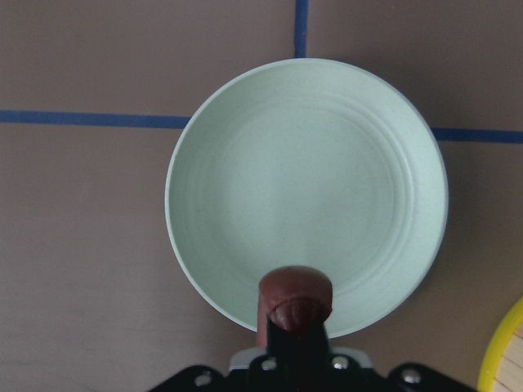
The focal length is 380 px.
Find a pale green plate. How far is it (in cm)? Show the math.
Pixel: (307, 163)
Endpoints: (167, 183), (446, 209)
Size in pixels = sqrt((446 - 167)**2 + (209 - 183)**2) = 280 px
Real size ~ 19.7 cm
Distance from the camera = focal length * real size / size in pixels = 380 * 19.7 / 280 = 26.7 cm
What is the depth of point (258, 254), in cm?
28.5
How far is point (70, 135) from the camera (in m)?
0.290
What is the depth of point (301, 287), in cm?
16.0
